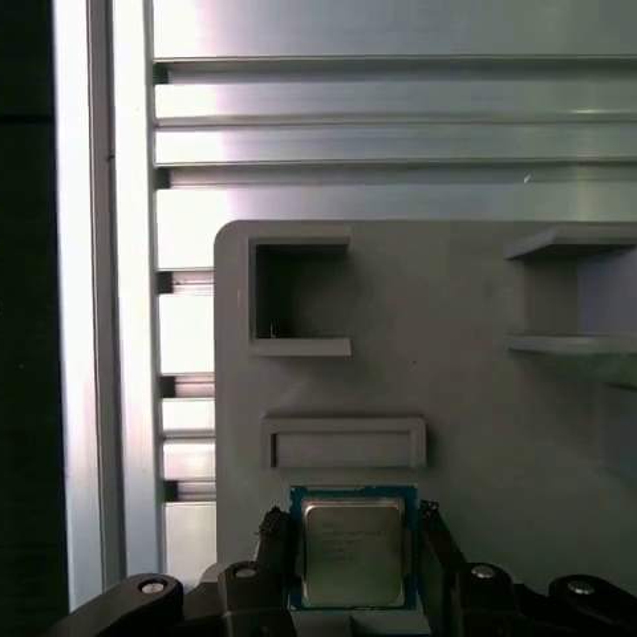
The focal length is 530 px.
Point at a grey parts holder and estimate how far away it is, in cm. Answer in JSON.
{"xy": [589, 275], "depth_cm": 18.6}
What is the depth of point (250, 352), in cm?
15.4
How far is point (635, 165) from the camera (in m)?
0.203
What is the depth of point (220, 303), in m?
0.196
